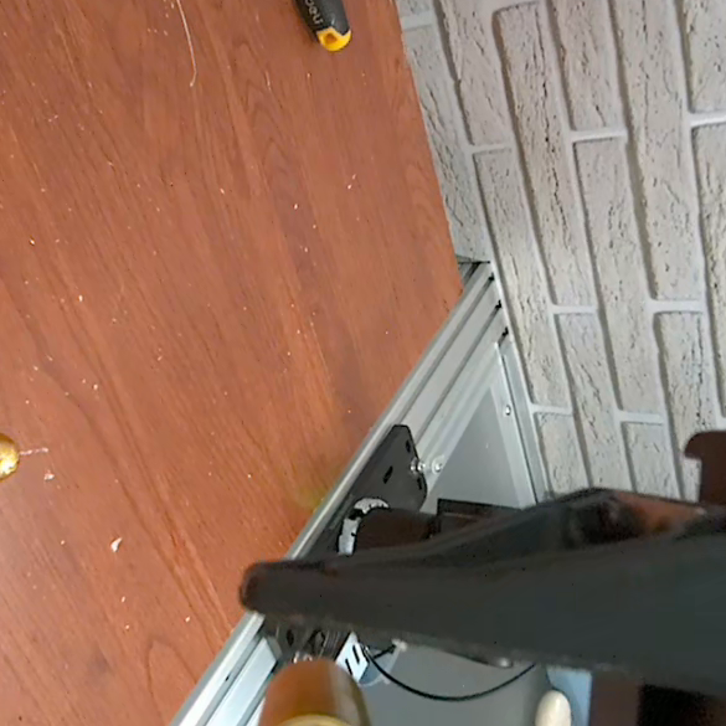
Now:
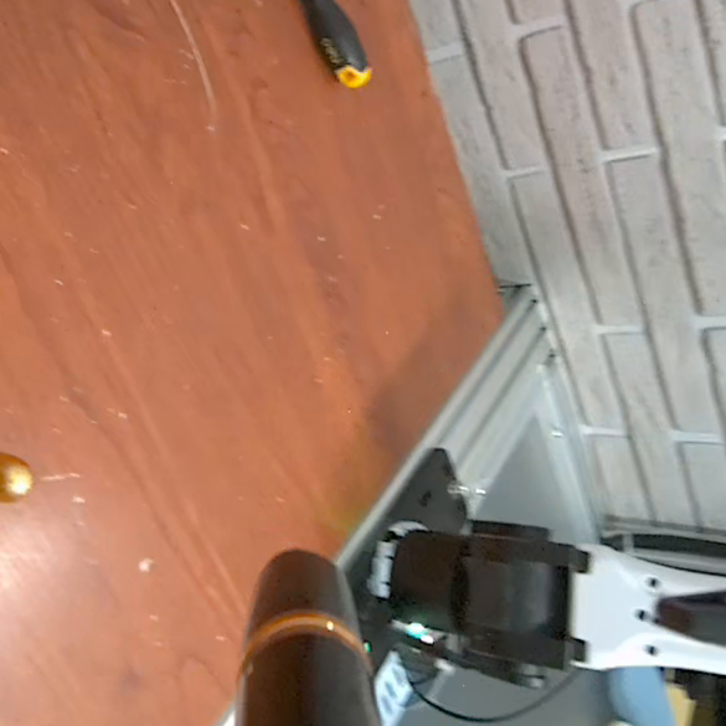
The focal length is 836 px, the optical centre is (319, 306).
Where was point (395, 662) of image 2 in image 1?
[353, 640]
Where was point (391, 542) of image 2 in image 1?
[355, 520]
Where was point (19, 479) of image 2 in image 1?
[5, 459]
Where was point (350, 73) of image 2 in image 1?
[331, 36]
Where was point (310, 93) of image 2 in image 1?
[290, 53]
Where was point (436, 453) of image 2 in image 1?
[398, 430]
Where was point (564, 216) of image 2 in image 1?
[526, 195]
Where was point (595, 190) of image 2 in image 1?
[560, 170]
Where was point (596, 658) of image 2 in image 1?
hidden
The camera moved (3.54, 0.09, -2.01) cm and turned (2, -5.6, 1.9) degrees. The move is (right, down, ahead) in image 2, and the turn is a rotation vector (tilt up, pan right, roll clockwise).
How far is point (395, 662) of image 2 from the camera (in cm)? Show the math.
Match in image 1: (353, 640)
Lens distortion: small, but non-square pixels can throw off triangulation
Depth by eye ~ 60.1 cm
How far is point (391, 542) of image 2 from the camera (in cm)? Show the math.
Match in image 1: (355, 520)
Lens distortion: small, but non-square pixels can throw off triangulation
Depth by eye ~ 59.8 cm
